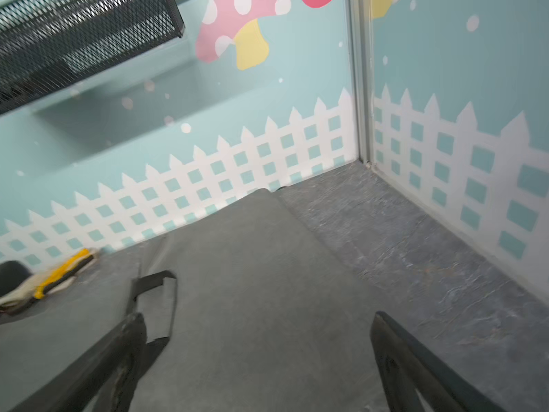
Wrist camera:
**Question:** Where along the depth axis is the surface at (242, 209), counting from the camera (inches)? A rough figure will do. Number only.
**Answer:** 20

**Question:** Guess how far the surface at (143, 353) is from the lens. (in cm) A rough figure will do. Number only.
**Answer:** 31

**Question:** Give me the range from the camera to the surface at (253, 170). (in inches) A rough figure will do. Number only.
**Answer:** 24

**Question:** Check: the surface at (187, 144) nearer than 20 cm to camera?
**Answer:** nope

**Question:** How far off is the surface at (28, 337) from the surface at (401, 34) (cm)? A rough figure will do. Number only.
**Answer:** 79

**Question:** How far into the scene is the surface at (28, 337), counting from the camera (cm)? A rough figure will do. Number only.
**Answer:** 37

